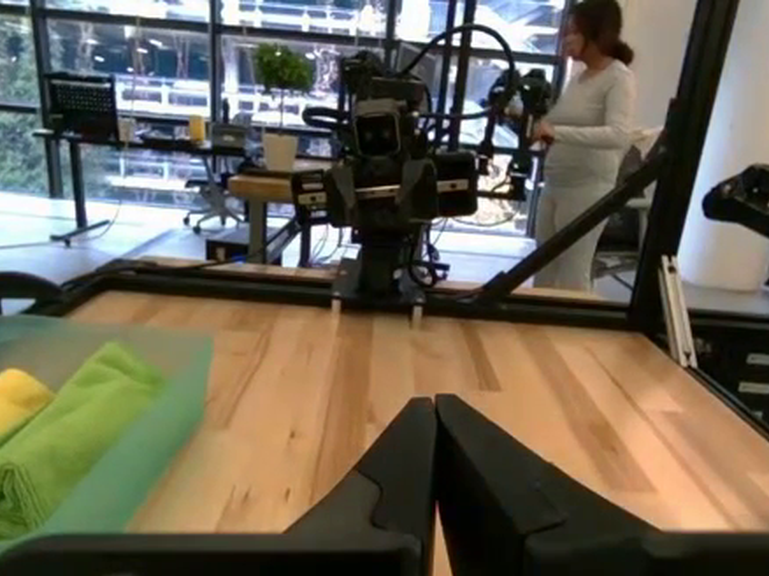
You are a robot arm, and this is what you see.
How far does the hand have to reach forward to get level with the green towel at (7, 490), in millimeters?
Approximately 154 mm.
Give the horizontal offset in the image from the fingertips to the green towel. Measure in millimeters.
I'd say 208 mm to the left.
wrist camera: gripper needs up or down to point at the green towel?
The answer is down.
